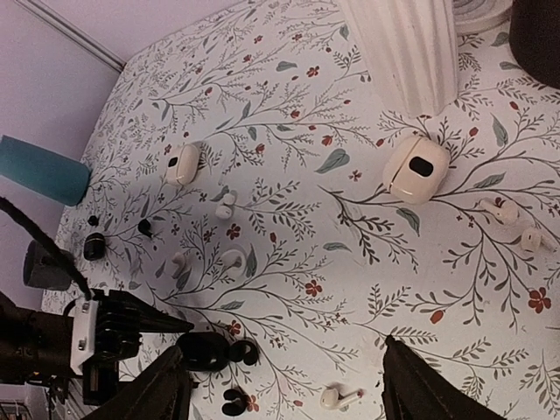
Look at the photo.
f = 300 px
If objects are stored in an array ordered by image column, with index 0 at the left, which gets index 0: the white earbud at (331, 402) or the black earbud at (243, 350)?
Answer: the black earbud
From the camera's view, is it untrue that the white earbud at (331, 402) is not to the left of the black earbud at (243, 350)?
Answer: no
